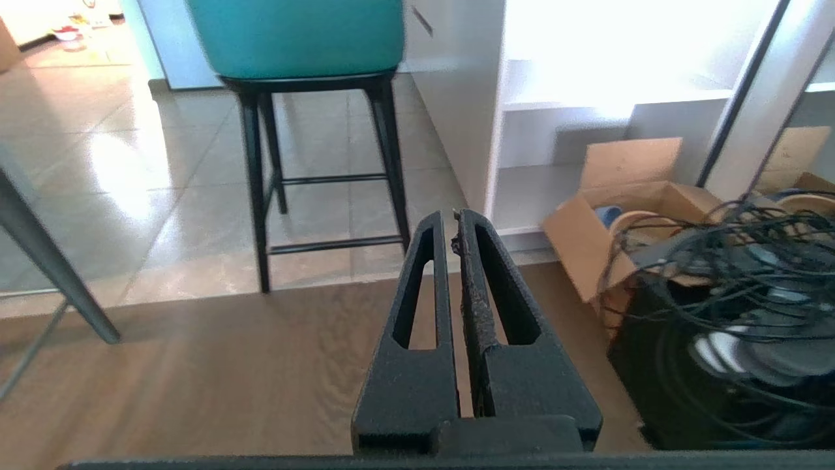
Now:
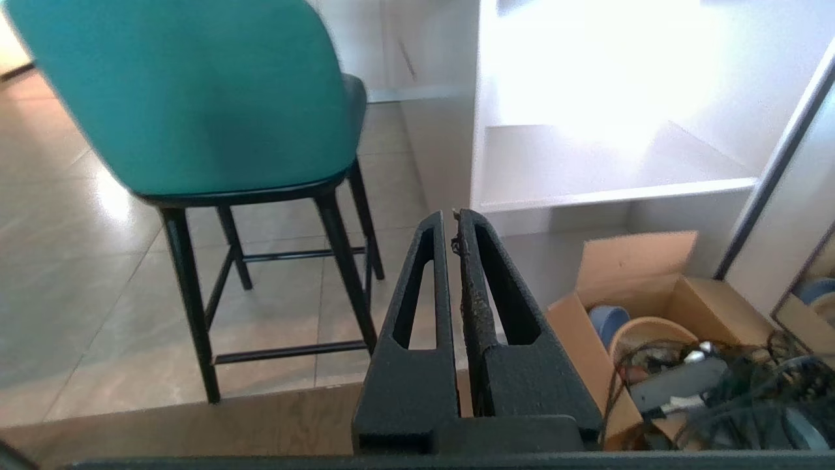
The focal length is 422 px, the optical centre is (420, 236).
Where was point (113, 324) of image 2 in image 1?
[165, 239]
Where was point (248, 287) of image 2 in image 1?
[284, 211]
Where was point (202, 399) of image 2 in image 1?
[254, 290]
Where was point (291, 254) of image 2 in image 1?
[326, 178]
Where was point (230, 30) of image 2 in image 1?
out of view
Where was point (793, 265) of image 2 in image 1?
[758, 159]
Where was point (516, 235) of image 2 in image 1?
[525, 167]
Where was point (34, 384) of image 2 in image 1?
[103, 281]
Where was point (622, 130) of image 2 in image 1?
[618, 62]
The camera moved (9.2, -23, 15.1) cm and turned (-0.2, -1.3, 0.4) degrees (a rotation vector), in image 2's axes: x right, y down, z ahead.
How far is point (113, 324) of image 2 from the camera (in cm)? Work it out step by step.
Same point in image 1: (165, 239)
Lens distortion: small
With the camera's turn undone = (165, 239) rotated by (0.2, 1.3, -0.4) degrees = (178, 239)
Parallax in y = 239 - 324 = -85 px
Pixels from centre = 239 - 236 = 3 px
Depth = (focal length * move down - pixels from centre * move ahead) / parallax = (422 * (-23) - 3 * 15.1) / (-85) = (-9706 - 45.3) / (-85) = -9751.3 / (-85) = 114.7 cm
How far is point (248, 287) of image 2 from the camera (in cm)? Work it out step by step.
Same point in image 1: (284, 211)
Lens distortion: small
With the camera's turn undone = (284, 211) rotated by (0.2, 1.3, -0.4) degrees = (294, 211)
Parallax in y = 211 - 287 = -76 px
Pixels from centre = 211 - 236 = -25 px
Depth = (focal length * move down - pixels from centre * move ahead) / parallax = (422 * (-23) - (-25) * 15.1) / (-76) = (-9706 - (-377.5)) / (-76) = -9328.5 / (-76) = 122.7 cm
